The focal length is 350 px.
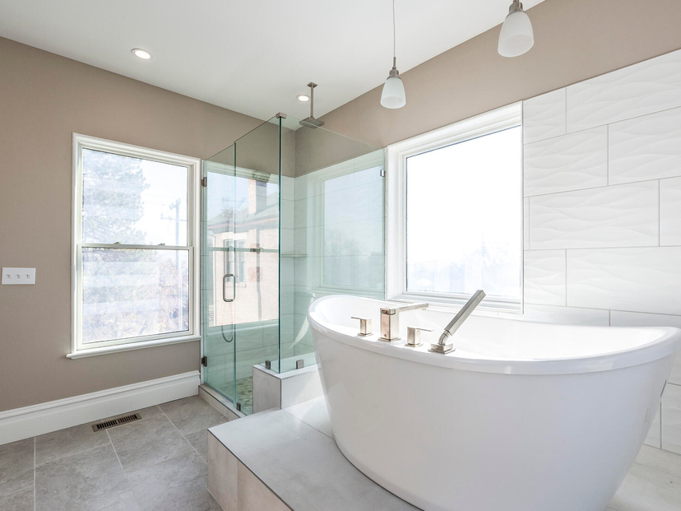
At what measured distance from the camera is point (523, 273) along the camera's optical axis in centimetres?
192

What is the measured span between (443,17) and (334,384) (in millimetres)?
2104

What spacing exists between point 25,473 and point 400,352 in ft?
7.21

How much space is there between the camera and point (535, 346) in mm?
1607

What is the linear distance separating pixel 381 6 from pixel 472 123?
877mm

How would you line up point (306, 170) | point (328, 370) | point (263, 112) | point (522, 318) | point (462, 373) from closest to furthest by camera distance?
point (462, 373) < point (328, 370) < point (522, 318) < point (306, 170) < point (263, 112)

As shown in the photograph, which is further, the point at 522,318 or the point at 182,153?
the point at 182,153

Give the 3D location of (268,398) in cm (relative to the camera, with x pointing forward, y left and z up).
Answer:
(215, 42, -86)

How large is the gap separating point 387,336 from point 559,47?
1805 mm

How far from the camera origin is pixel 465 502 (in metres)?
1.03

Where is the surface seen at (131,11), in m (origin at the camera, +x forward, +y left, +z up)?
(2.13, 1.17, 1.39)

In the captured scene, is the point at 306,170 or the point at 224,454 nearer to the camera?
the point at 224,454

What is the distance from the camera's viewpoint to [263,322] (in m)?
2.32

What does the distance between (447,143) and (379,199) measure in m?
0.67

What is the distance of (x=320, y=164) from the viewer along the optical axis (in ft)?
7.95

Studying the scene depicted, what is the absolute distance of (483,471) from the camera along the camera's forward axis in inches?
38.6

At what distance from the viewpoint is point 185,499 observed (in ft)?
5.63

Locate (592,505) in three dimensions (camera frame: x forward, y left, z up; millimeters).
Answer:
(951, -730, -723)

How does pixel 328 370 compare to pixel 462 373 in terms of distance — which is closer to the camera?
pixel 462 373

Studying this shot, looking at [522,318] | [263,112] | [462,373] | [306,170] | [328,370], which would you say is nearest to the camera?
[462,373]

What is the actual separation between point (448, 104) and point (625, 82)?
1025 mm

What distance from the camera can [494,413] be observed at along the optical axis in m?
0.93

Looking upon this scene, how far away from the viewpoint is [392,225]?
9.26 feet
